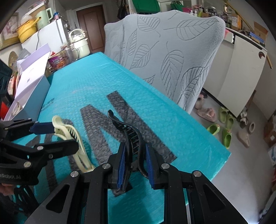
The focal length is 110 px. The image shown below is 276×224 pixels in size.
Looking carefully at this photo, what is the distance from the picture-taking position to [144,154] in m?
0.108

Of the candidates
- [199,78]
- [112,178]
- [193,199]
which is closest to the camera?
[193,199]

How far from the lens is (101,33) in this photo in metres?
2.719

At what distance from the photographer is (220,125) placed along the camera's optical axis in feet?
3.089

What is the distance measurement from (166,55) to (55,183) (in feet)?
1.313

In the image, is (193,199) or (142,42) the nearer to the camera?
(193,199)

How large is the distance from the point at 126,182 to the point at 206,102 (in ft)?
4.678

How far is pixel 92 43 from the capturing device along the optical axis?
2828 mm

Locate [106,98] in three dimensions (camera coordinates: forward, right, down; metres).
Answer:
(0.202, -0.057, -0.037)

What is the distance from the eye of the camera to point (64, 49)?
0.394 metres

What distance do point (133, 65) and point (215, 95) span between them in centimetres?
126.0

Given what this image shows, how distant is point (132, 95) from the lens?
0.193m

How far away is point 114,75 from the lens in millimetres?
252

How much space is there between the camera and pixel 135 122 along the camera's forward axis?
15.4 centimetres

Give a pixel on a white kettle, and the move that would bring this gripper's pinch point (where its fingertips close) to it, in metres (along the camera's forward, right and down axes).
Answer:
(78,45), offset (0.279, -0.306, -0.424)

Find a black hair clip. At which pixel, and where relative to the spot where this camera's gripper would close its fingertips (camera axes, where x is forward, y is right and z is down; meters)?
(128, 132), offset (0.005, -0.010, -0.017)

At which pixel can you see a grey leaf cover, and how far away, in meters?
(169, 51), 0.267 meters

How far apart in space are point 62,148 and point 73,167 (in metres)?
0.048

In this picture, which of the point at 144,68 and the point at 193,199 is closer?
the point at 193,199

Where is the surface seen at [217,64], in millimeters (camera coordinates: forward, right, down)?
(836, 945, -607)

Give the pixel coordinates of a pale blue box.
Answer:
[33,96]
